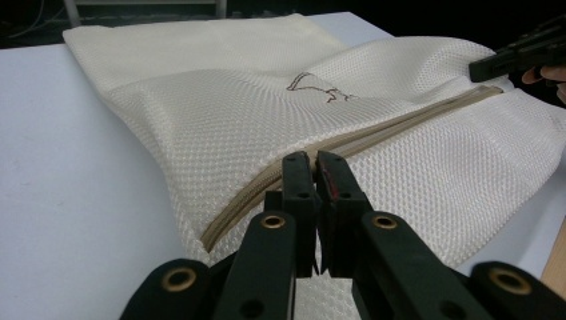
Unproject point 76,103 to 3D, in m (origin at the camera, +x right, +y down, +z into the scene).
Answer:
(-0.201, -0.055, 0.279)

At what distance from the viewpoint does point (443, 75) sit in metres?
0.315

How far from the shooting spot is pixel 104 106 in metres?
0.285

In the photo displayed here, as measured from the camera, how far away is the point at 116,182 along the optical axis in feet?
0.752

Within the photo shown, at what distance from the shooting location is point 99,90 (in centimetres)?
29.0

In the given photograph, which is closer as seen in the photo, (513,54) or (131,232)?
(131,232)

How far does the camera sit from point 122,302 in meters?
0.173

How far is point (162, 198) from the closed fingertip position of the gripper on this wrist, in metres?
0.157

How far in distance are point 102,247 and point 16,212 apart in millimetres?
65

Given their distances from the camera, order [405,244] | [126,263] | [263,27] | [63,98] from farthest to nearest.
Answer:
1. [263,27]
2. [63,98]
3. [126,263]
4. [405,244]

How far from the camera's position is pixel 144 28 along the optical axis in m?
0.407

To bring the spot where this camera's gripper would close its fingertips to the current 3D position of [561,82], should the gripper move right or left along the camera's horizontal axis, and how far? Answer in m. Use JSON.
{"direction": "right", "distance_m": 0.272}

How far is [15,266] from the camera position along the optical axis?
17.4cm

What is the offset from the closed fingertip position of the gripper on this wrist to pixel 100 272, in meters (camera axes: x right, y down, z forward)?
(-0.125, 0.064, 0.068)

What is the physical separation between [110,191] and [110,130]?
7.2 cm

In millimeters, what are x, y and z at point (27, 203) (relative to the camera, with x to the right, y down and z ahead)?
(-180, 30, 202)

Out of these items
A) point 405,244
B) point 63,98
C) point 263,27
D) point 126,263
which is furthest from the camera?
point 263,27

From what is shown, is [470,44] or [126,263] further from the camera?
[470,44]

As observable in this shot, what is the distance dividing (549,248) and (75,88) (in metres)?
0.504

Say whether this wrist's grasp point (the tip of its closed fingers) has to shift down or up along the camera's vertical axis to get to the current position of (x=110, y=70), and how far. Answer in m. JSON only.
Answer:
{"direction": "up", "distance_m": 0.108}

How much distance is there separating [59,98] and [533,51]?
466 mm

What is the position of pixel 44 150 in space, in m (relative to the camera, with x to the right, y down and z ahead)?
(-0.195, -0.008, 0.235)

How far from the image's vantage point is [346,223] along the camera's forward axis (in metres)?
0.079

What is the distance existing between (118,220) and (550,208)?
1.463ft

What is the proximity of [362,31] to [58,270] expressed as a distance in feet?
2.043

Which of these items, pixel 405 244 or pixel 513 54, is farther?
pixel 513 54

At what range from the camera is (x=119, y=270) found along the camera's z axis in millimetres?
185
